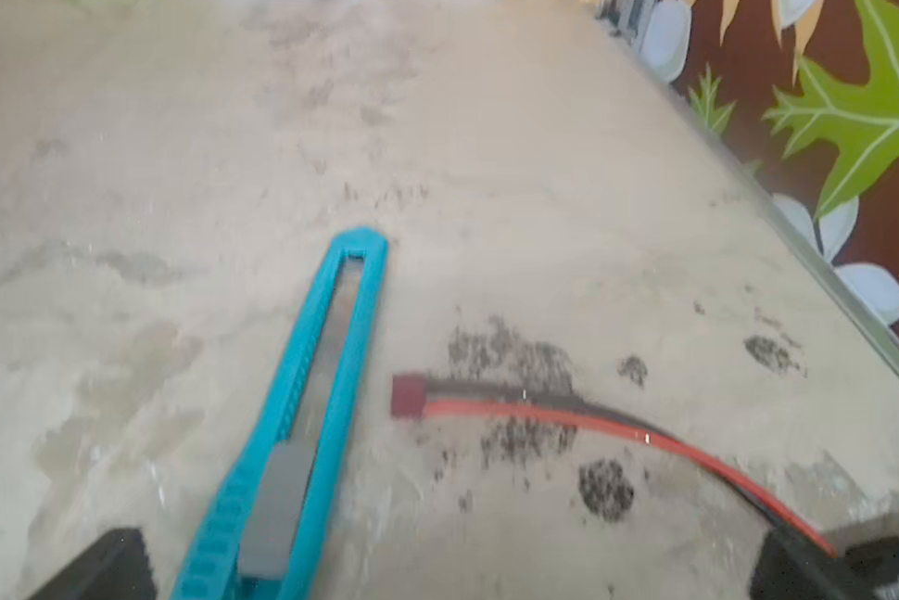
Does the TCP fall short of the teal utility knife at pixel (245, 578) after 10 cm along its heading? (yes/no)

no

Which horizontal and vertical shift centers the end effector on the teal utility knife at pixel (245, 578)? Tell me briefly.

The move is 5.4 cm to the left and 6.6 cm down.

